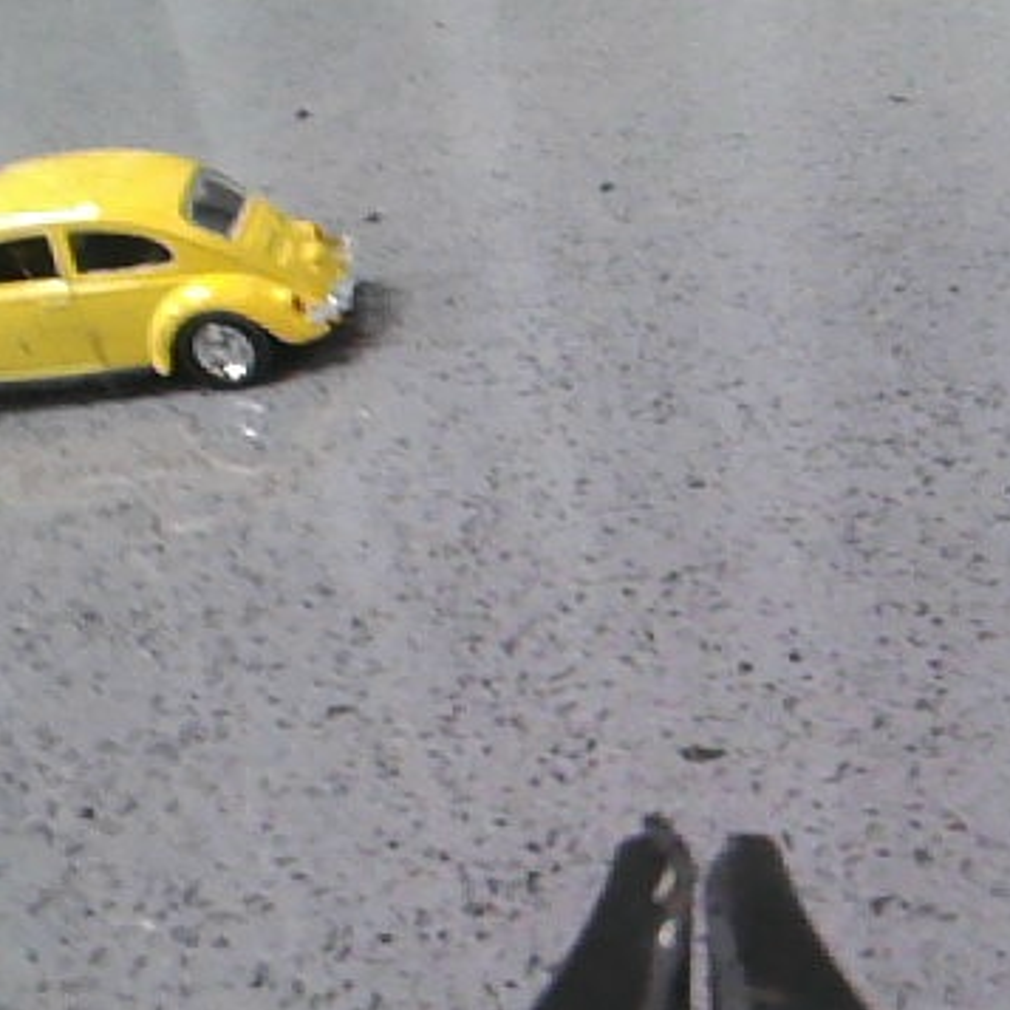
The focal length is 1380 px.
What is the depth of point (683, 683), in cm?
20.2
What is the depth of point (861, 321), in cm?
28.7
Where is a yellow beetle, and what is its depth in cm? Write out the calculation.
Location: (89, 261)
Edge pixels: (60, 153), (85, 375)
Span in pixels = √((85 − 60)² + (375 − 153)²) = 223 px
Actual span ≈ 4.8 cm
Distance from the camera = focal length × actual span ÷ span in pixels = 1380 × 4.8 ÷ 223 = 29.7 cm
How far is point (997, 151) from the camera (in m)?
0.353
